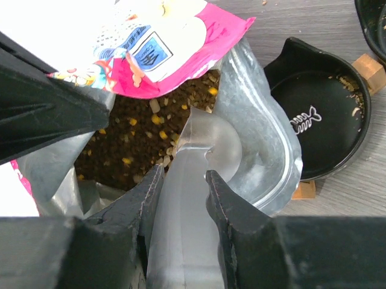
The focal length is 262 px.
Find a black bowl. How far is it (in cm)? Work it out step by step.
Location: (321, 129)
Endpoints: (302, 40), (345, 164)
Size in the image = sqrt((345 - 302)^2 + (164 - 40)^2) = 131 px
True size: about 11.6 cm
Distance = focal length * true size / size in the image = 262 * 11.6 / 131 = 23.2 cm
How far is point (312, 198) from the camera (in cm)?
26.5
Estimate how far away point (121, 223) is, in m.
0.075
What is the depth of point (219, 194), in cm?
10.3
